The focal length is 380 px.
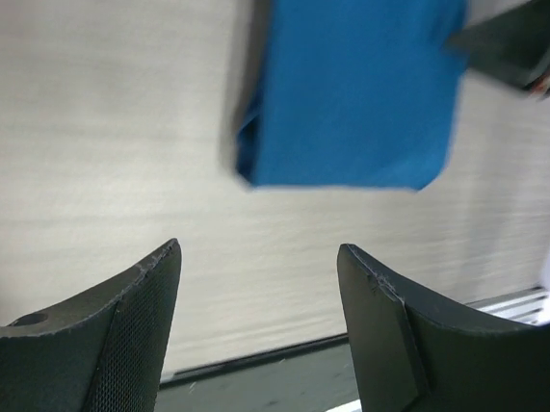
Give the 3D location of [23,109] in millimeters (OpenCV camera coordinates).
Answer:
(-159, -61, 234)

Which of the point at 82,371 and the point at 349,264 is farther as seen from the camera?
the point at 349,264

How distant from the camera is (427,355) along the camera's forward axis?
0.070 m

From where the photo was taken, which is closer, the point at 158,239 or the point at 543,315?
the point at 158,239

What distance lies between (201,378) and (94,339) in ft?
1.165

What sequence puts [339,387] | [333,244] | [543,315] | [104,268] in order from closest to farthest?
[104,268] → [333,244] → [339,387] → [543,315]

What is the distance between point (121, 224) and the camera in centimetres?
29.2

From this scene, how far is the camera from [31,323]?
67mm

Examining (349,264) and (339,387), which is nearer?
(349,264)

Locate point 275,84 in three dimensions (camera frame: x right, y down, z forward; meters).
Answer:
(0.001, -0.094, 0.290)

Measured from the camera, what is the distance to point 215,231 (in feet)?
1.098

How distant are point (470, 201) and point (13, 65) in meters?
0.519

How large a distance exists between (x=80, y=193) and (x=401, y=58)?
292 millimetres

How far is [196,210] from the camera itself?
0.318 m

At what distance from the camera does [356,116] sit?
0.337 m

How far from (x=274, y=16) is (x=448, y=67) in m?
0.193

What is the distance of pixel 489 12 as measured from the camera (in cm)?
40.5

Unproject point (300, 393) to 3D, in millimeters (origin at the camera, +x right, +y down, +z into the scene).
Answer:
(31, 234, 473)

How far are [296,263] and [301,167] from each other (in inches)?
4.55

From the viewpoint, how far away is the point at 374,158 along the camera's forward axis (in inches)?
14.32

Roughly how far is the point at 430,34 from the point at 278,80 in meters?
0.163

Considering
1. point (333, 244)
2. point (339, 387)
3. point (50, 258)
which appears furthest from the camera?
point (339, 387)

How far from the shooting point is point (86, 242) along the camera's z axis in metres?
0.283
